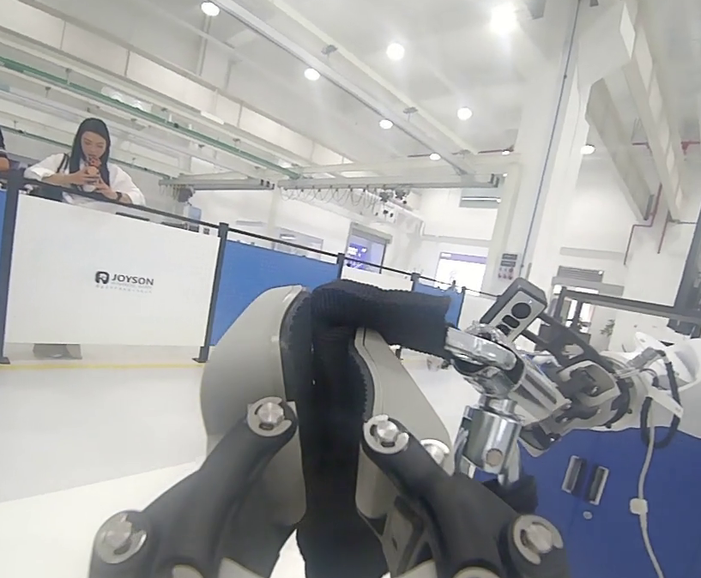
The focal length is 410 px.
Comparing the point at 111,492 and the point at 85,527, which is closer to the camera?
the point at 85,527

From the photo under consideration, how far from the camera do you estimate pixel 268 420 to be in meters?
0.086

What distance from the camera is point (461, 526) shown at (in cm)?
7.1

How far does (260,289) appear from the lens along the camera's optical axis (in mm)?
3411

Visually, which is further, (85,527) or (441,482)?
(85,527)

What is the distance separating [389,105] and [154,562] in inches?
221.92

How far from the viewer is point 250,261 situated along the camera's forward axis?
10.845 feet

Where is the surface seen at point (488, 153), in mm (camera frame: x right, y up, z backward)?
(1862, 1827, -5798)

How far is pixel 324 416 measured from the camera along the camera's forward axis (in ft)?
0.380

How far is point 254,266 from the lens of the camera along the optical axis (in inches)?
131.30

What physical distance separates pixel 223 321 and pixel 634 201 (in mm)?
6268

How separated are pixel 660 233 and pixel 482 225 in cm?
297.7

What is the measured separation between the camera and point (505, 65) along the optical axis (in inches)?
185.82

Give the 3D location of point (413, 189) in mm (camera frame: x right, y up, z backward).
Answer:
(882, 1392, -6017)

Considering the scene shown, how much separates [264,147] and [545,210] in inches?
152.92

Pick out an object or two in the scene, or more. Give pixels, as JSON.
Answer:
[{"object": "lock", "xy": [489, 390]}]

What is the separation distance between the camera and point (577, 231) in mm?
6595

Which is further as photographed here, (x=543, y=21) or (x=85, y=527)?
(x=543, y=21)
